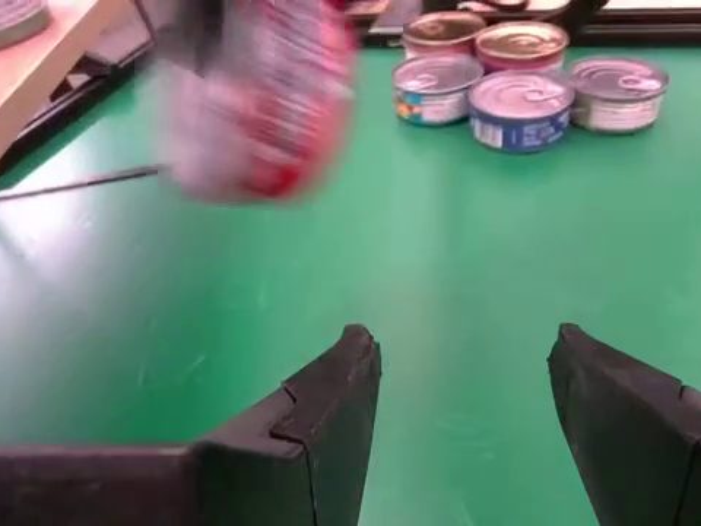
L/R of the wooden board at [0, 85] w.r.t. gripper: left
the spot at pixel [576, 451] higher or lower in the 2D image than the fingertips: lower
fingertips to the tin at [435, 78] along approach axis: 14.2in
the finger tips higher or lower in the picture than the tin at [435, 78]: lower
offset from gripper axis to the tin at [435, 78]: 0.1in right, then 2.8in up
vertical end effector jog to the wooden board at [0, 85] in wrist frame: 2.4in up
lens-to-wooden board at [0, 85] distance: 7.6in
